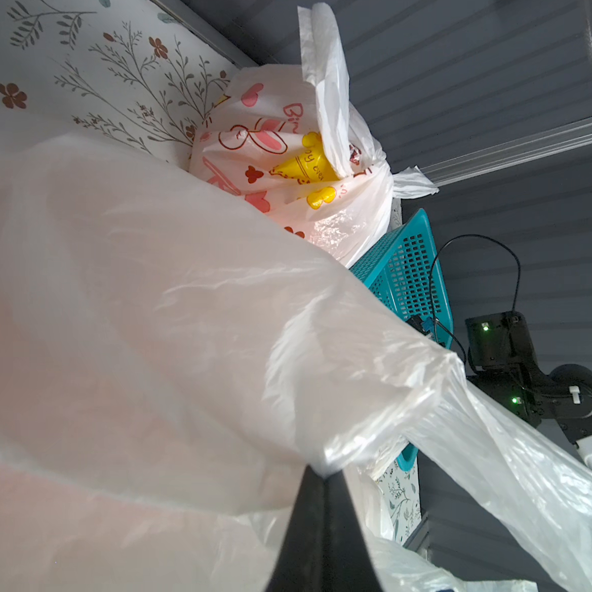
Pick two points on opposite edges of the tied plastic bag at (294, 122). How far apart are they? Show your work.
Real span: about 21.6 cm
Edge pixels: (240, 71), (390, 211)
Span in pixels = sqrt((390 - 240)^2 + (211 - 71)^2) = 205 px
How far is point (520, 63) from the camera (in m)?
0.492
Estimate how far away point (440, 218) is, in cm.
80.7
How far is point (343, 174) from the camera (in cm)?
30.3
